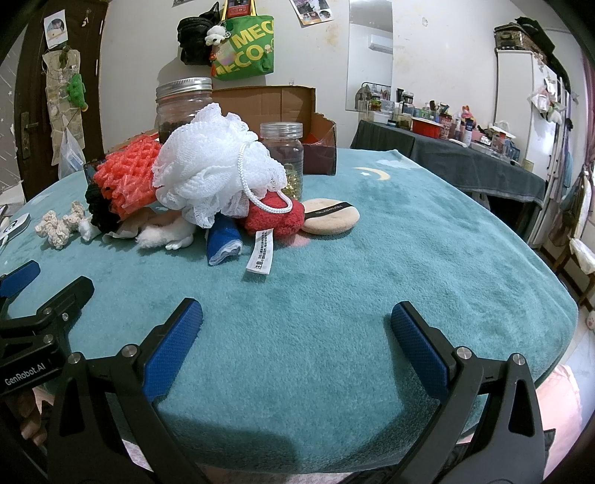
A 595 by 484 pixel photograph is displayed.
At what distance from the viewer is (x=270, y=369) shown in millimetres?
85

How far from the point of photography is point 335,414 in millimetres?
68

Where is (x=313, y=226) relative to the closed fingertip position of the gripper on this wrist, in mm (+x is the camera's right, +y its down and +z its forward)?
(12, -45, 39)

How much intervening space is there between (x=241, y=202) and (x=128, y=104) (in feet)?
5.52

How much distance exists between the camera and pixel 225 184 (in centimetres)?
12.9

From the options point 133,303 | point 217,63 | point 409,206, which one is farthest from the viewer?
point 217,63

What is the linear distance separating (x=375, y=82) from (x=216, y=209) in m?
1.46

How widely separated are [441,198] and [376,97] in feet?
4.11

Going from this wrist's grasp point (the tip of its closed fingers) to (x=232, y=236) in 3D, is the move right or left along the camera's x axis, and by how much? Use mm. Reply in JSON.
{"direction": "left", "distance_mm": 42}

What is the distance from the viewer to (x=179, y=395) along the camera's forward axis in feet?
0.23

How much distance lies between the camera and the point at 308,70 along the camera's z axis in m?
1.08

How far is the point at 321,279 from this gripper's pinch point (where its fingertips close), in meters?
0.02

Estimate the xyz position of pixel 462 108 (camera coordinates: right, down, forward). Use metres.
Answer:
(1.224, -0.946, 1.149)

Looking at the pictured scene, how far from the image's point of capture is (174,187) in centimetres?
12.8

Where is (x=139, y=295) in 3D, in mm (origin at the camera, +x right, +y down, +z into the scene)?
(-94, 35, 113)

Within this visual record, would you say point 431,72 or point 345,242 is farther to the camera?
point 431,72

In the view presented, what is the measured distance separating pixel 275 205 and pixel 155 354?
0.12m

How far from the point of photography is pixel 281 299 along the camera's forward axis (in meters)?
0.12

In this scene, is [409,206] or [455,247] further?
[409,206]

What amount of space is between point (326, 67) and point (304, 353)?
4.739 ft

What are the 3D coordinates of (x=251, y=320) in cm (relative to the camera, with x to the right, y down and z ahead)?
(-2.2, 4.1, 10.7)

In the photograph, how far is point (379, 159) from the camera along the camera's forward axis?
0.43 metres

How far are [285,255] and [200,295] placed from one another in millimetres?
61

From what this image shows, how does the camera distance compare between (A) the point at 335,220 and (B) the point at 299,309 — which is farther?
(A) the point at 335,220

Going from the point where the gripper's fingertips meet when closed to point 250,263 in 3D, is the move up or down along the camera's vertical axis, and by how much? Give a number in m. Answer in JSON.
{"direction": "up", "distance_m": 0.022}

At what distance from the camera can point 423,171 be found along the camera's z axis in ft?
1.20

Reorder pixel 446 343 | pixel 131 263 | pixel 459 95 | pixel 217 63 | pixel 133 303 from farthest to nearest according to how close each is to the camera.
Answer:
pixel 459 95 > pixel 217 63 > pixel 131 263 > pixel 133 303 > pixel 446 343
